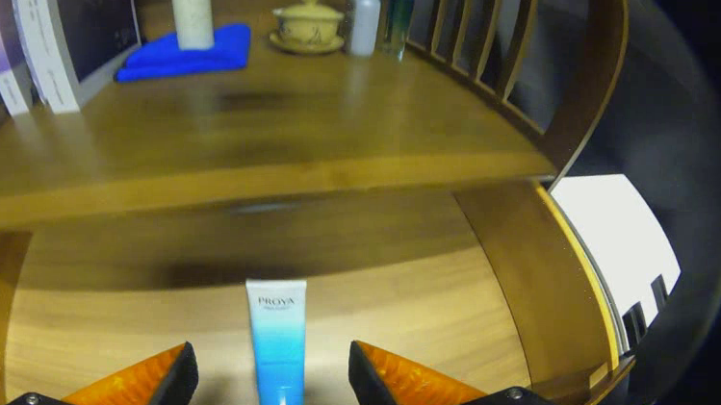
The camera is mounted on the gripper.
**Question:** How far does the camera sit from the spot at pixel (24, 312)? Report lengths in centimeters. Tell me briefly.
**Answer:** Estimated at 14.2 cm.

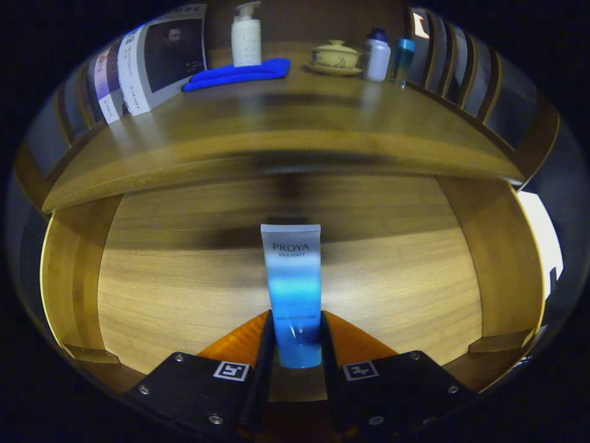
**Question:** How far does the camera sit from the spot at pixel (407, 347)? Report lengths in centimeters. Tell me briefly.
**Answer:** Estimated at 13.0 cm.

